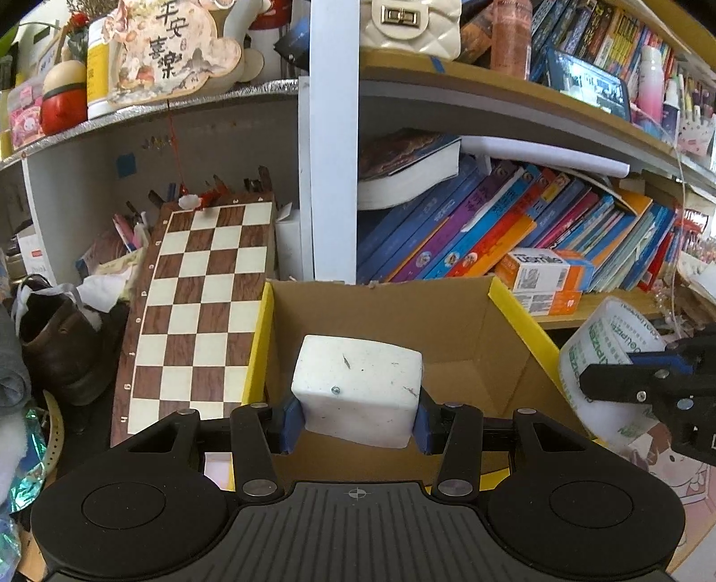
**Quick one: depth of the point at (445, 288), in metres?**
0.334 m

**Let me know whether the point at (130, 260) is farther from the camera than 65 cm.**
no

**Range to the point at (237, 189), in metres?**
0.532 m

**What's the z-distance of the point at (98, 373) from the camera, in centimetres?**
24.4 cm

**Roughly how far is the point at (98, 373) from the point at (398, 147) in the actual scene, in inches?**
16.5 in

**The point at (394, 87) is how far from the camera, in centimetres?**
33.4 cm

